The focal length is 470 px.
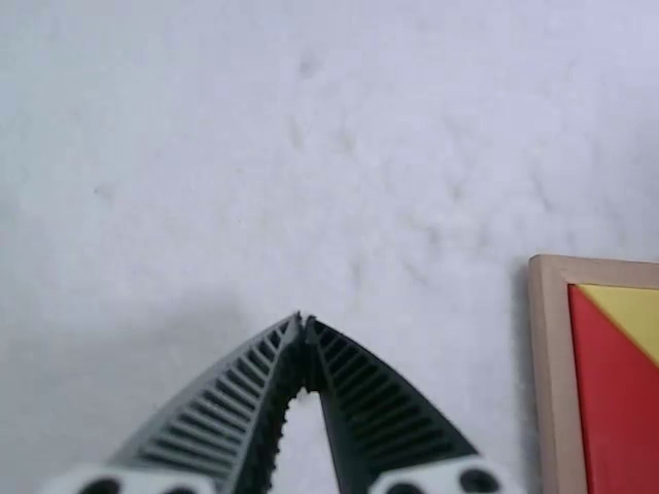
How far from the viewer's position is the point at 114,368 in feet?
0.440

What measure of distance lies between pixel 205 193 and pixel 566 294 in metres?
0.117

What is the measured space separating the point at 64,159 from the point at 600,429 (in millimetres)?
180

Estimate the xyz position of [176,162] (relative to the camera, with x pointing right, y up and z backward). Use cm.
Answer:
(-4.6, 2.6, -15.2)

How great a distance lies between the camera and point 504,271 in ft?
0.498

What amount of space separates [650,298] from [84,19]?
20.7 centimetres

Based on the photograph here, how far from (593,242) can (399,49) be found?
95 millimetres

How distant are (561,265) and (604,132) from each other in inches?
2.25

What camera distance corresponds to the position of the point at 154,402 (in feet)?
0.436

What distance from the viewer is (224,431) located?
90mm

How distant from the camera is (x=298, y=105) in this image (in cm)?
16.1

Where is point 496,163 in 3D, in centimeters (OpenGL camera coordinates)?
(6.1, 2.7, -16.1)

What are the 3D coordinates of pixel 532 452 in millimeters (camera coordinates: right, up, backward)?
(64, -63, -139)

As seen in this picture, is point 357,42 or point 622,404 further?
point 357,42

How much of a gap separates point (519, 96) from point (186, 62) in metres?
0.118

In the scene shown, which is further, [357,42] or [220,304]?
[357,42]

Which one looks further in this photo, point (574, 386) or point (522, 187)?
point (522, 187)

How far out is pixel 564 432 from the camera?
5.33 inches

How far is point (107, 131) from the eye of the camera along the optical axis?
5.98 inches

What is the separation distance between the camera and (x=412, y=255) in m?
0.150

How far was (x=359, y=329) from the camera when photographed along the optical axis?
0.143 metres
